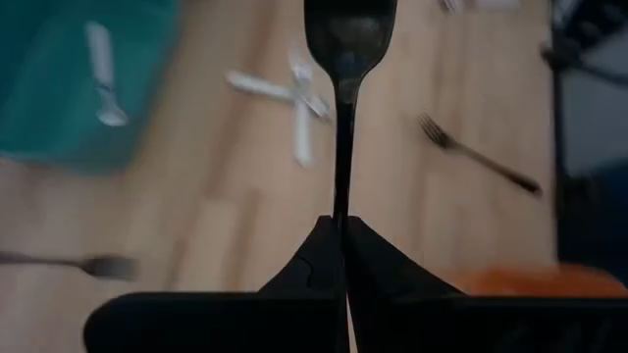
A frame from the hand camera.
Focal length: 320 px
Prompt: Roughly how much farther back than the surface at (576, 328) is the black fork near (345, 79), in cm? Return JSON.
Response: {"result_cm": 5.6}

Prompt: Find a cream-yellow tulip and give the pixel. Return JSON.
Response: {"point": null}

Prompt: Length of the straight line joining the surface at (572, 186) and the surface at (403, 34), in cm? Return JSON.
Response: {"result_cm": 32.4}

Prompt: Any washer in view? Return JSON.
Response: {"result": false}

